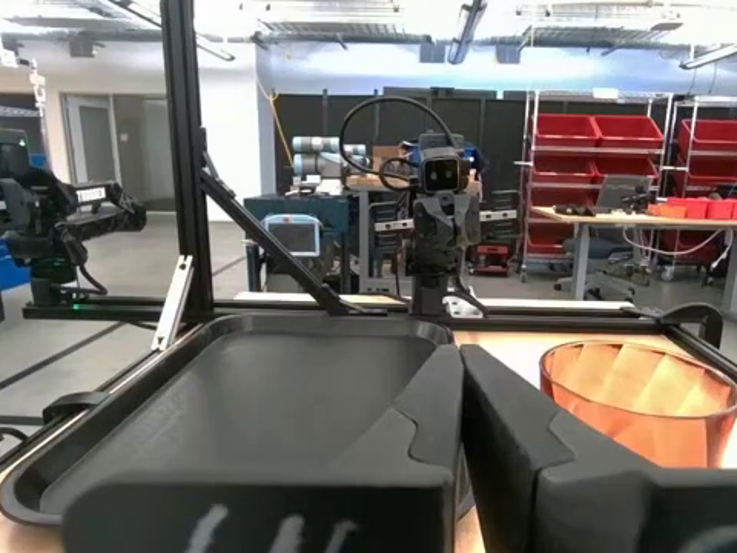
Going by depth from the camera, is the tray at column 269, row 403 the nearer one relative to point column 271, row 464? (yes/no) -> no
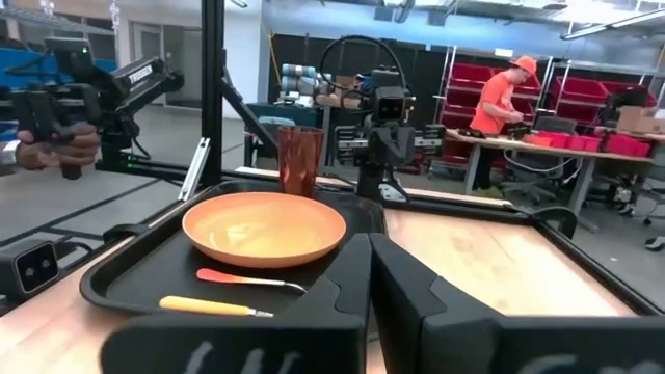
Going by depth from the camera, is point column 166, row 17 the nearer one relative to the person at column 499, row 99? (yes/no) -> no
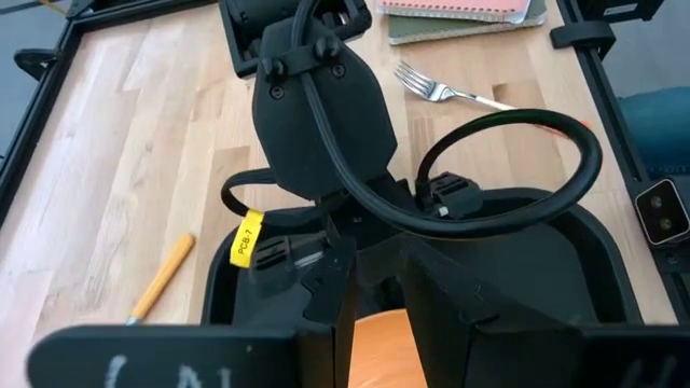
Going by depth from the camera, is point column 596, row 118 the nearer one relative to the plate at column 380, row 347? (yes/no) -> no
